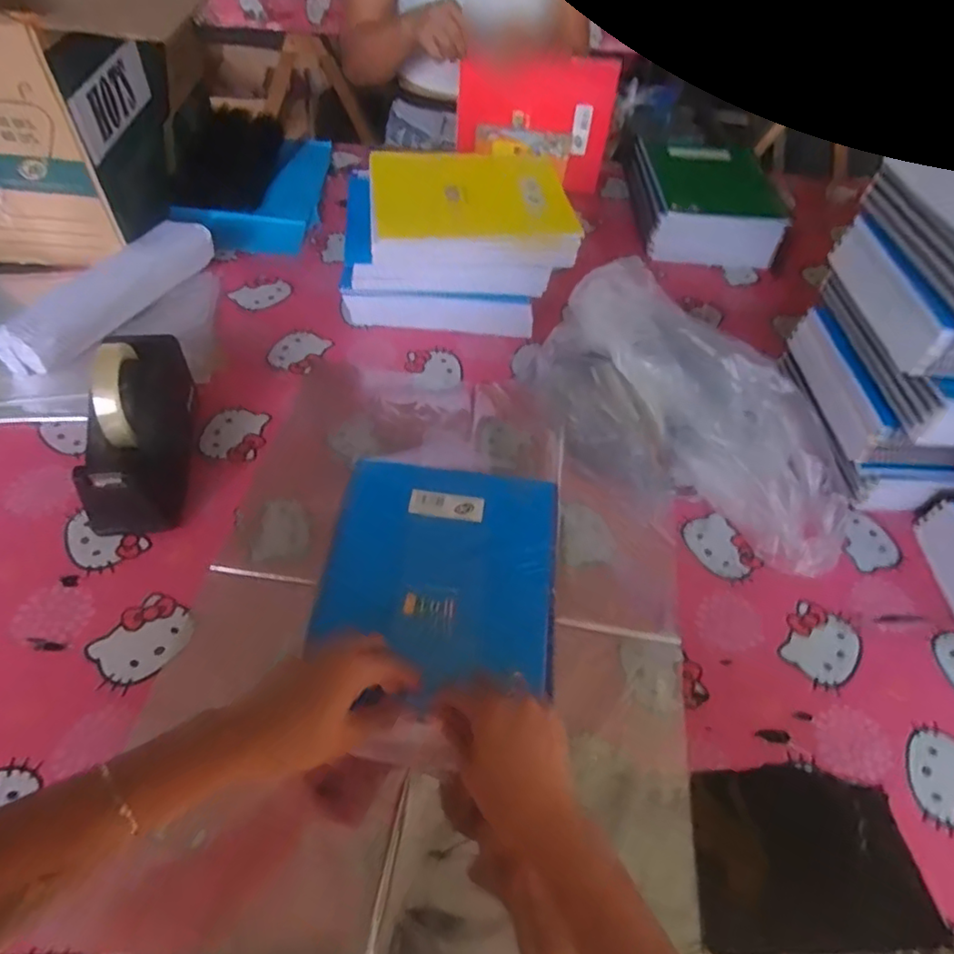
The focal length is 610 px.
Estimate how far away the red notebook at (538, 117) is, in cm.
101.2
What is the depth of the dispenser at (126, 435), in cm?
61.4
